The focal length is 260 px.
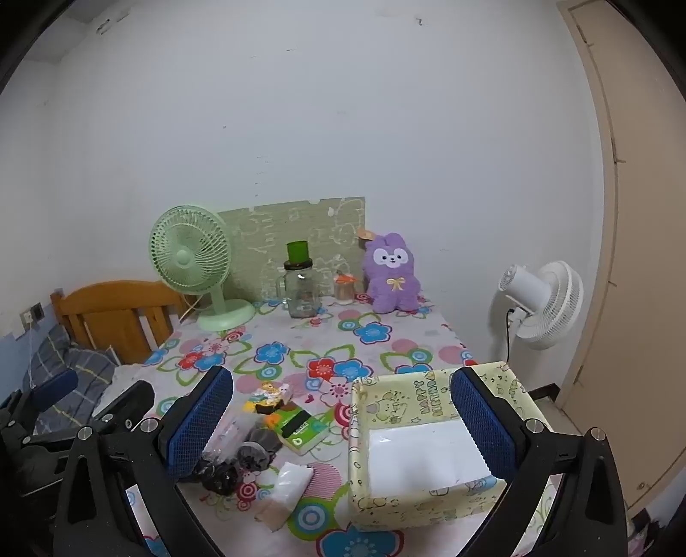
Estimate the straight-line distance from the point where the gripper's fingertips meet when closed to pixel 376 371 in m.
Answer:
0.336

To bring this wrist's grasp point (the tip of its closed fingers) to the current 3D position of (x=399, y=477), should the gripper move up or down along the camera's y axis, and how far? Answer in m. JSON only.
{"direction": "down", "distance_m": 0.172}

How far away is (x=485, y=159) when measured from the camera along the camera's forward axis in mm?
647

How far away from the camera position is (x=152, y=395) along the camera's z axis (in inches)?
4.78

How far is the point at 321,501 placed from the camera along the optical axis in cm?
22.6

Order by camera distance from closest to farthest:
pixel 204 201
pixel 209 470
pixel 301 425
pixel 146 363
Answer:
pixel 209 470 → pixel 301 425 → pixel 146 363 → pixel 204 201

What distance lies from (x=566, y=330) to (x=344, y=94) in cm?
88.7

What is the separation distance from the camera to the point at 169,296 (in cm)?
73.2

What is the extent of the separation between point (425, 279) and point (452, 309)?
0.498 ft

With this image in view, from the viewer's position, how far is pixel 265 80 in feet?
1.795

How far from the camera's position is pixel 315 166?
0.658 meters

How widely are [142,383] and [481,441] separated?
17.3 centimetres

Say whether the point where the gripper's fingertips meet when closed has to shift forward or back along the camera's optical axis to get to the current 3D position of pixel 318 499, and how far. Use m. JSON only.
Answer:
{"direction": "forward", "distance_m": 0.100}

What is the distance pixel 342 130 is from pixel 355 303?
0.485 m

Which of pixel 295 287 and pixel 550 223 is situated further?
pixel 550 223

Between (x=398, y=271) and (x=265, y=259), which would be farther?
(x=265, y=259)

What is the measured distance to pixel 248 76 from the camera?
53.4 cm

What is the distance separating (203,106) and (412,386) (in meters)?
0.873

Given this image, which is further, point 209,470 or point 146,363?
point 146,363

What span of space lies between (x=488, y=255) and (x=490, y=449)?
835 millimetres

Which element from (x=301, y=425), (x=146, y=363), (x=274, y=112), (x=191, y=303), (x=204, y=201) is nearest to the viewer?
(x=301, y=425)

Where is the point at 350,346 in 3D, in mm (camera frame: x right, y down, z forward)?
(20, 107, 526)

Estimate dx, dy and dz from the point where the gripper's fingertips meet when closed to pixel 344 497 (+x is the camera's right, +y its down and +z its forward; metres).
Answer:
(0.002, 0.190, 0.101)

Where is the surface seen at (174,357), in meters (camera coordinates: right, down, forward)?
(-0.378, 0.146, 0.503)

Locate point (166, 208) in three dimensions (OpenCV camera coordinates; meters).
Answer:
(-0.548, -0.268, 0.666)

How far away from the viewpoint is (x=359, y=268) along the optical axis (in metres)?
0.768

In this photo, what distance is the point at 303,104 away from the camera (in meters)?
0.587
